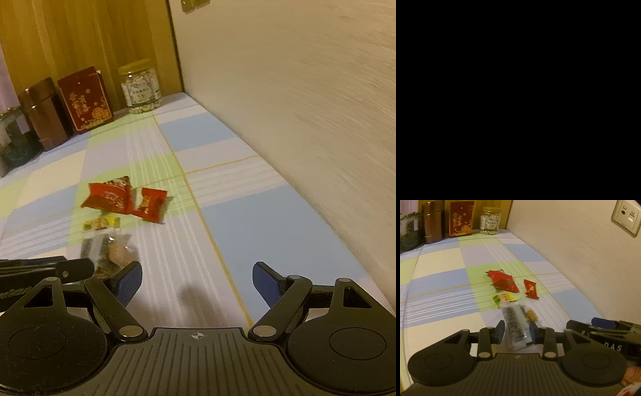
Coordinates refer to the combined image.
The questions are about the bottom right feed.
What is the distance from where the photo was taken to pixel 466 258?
30.8 cm

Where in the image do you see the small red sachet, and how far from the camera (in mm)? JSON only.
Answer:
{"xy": [531, 289], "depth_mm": 246}

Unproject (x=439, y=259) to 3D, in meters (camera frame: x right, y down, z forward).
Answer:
(-0.246, -0.115, 0.284)

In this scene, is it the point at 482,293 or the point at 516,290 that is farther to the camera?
the point at 516,290

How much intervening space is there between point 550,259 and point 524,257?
0.101 m

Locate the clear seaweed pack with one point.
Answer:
(516, 322)

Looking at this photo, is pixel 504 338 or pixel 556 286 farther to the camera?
pixel 556 286

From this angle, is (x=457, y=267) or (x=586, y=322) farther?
(x=457, y=267)

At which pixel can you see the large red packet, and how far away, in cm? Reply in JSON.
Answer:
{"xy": [504, 281], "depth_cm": 22.9}

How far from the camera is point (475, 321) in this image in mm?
184

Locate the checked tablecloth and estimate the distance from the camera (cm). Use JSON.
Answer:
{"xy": [445, 284], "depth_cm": 22.3}

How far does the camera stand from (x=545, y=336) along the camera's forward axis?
0.282ft

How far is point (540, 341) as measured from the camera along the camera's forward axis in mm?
97

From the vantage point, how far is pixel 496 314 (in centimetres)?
20.4

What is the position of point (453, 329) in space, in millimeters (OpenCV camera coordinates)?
(-109, 58, 162)

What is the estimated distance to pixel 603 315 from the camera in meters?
0.267

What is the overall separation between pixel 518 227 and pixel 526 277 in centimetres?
36.6

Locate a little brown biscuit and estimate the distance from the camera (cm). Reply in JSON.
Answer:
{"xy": [532, 315], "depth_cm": 19.3}

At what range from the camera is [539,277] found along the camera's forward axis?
12.62 inches

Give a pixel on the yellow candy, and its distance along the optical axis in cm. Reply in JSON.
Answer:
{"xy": [503, 298], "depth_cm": 21.9}

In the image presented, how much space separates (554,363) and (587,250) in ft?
1.093

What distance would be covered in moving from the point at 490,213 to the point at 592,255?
0.455m

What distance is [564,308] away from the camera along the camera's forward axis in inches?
10.07
